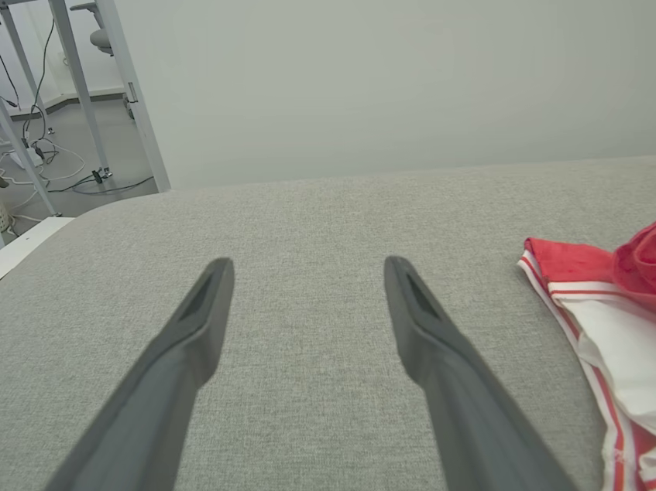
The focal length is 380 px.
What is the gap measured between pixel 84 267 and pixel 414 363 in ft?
1.213

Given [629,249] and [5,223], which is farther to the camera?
[5,223]

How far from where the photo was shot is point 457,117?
2.192 feet

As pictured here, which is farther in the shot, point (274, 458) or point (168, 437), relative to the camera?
point (274, 458)

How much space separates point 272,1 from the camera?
56.5cm

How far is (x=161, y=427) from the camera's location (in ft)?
0.203

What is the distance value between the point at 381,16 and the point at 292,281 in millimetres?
485

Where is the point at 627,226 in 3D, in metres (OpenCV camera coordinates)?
(0.251, -0.016, 0.331)

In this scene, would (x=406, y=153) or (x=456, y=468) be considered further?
(x=406, y=153)

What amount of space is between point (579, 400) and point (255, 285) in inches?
8.54

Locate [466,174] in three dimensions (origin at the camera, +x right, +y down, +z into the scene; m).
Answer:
(0.162, -0.084, 0.456)

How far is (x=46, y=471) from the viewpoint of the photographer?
191 mm

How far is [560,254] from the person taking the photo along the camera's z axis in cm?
27.3

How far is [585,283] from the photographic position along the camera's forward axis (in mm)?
251

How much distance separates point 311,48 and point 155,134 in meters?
0.335

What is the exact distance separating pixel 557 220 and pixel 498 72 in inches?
15.26

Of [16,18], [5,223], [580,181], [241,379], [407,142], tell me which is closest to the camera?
[241,379]

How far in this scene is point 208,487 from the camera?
185 mm

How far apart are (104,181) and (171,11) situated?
117.7 cm

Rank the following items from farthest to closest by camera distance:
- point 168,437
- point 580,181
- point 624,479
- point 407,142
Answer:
point 407,142 → point 580,181 → point 624,479 → point 168,437

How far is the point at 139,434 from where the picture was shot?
0.058 metres

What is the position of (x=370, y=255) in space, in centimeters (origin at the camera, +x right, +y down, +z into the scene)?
(3.6, 0.8, 31.8)

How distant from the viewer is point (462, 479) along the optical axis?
2.48 inches
